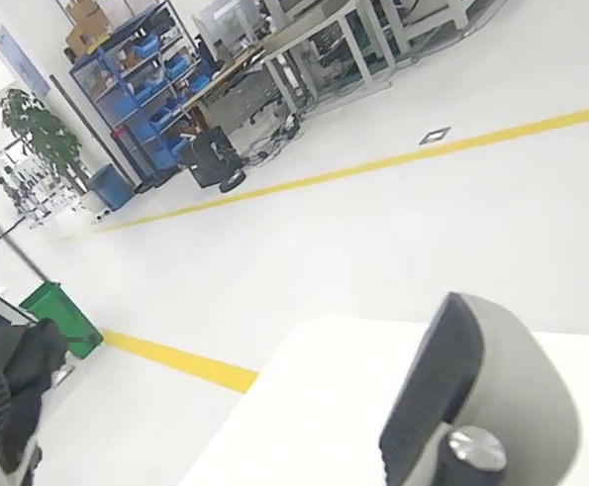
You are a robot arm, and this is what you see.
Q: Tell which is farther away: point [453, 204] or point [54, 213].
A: point [54, 213]
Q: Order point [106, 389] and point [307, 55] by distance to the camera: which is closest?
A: point [106, 389]
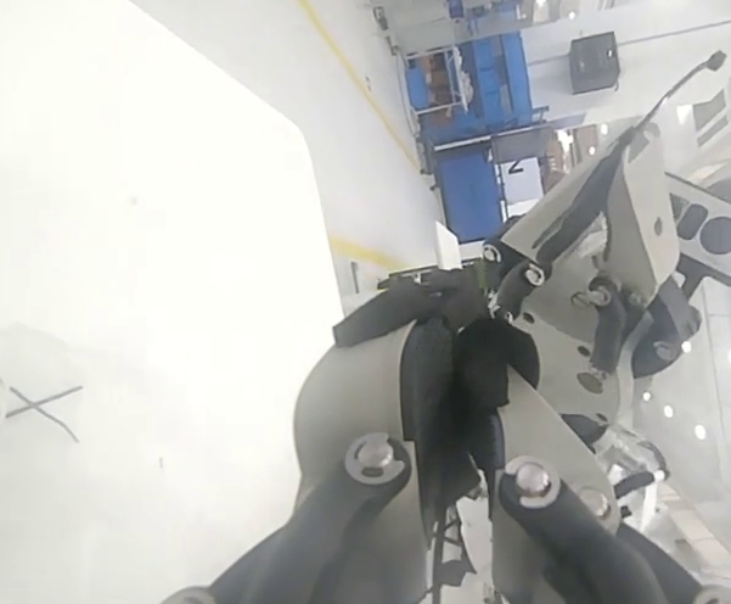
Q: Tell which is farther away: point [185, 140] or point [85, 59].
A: point [185, 140]
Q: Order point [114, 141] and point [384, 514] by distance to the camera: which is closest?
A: point [384, 514]
